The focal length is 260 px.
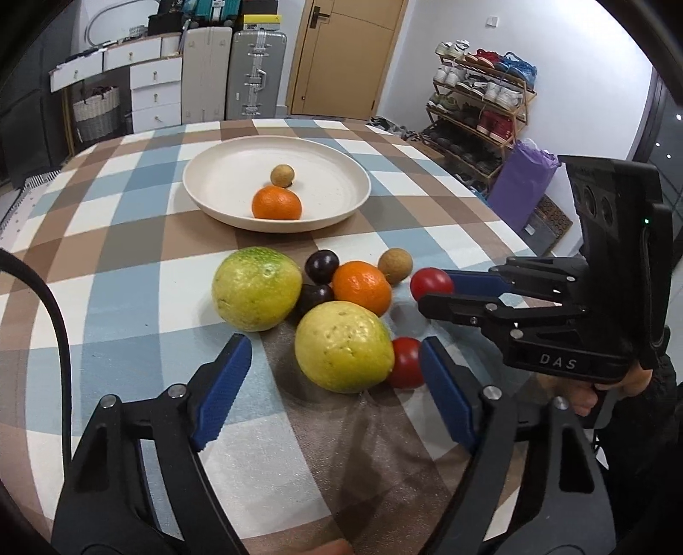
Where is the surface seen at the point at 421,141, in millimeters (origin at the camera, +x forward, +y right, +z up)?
(1895, 718, 1042)

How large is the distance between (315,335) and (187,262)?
0.469ft

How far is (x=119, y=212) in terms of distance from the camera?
0.229 m

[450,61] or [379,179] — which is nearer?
[379,179]

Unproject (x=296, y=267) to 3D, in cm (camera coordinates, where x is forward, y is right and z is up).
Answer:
(17.0, -2.5, 0.0)

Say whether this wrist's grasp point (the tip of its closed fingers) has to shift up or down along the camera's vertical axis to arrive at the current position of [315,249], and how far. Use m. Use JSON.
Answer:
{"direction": "up", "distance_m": 0.053}

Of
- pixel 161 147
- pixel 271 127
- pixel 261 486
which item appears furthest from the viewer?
pixel 271 127

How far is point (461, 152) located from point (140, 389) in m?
2.047

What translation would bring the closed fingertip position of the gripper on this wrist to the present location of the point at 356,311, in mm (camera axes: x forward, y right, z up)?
(20, 13, 10)

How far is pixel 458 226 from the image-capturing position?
353mm

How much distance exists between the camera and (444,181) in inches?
18.46

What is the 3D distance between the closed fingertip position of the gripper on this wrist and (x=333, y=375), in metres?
0.025

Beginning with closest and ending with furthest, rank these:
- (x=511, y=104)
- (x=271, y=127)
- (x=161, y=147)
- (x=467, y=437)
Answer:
(x=467, y=437), (x=161, y=147), (x=271, y=127), (x=511, y=104)

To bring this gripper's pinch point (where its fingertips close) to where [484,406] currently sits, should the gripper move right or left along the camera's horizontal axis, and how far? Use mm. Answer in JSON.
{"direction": "right", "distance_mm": 52}

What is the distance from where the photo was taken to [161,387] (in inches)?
5.16

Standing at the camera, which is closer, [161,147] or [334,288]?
[334,288]

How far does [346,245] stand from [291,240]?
0.183 feet

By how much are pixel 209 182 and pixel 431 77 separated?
8.274 ft

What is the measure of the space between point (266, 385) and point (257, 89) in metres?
2.015

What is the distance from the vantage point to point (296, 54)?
181.4 cm

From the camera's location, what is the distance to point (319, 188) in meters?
0.328

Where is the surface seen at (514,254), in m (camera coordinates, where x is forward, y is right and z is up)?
(0.346, 0.287, 0.021)

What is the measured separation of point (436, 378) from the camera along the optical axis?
10.0cm

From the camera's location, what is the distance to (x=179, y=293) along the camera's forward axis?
184 mm

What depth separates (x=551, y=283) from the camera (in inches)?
5.88

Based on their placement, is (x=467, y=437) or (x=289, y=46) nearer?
(x=467, y=437)

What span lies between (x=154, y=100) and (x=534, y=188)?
2607 mm
